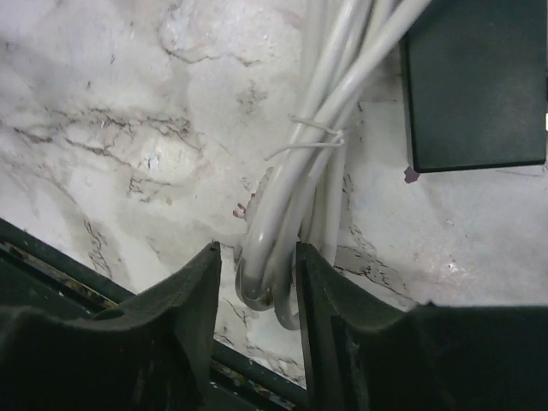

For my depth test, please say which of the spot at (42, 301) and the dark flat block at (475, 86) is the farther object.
The spot at (42, 301)
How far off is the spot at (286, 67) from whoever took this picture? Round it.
0.16 m
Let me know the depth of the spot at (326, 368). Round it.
0.07 m
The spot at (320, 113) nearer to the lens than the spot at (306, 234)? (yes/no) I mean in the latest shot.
Yes
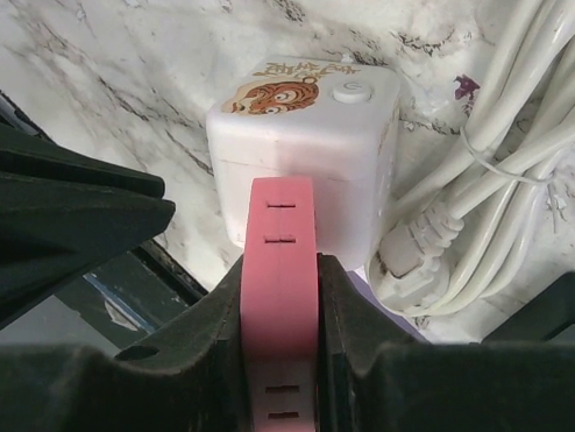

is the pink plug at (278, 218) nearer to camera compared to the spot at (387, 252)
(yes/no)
Yes
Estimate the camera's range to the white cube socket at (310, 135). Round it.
0.13 m
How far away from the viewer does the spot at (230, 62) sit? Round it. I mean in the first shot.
0.17 m
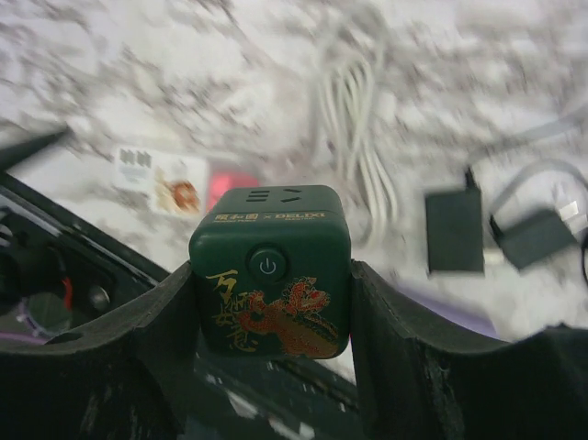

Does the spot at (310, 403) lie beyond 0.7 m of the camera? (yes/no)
No
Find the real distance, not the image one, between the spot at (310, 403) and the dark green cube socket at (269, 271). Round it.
0.33 m
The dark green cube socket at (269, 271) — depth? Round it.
0.12 m
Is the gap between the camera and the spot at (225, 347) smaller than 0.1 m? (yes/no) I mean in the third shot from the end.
No
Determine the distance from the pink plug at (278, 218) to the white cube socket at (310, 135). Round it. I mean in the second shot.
0.03 m
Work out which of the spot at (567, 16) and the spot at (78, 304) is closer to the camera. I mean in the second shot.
The spot at (567, 16)
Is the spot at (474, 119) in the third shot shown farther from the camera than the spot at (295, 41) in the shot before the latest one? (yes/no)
Yes
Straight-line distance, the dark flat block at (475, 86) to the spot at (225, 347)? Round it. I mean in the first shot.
0.19 m
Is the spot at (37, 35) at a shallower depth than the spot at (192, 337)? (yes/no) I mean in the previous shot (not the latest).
No
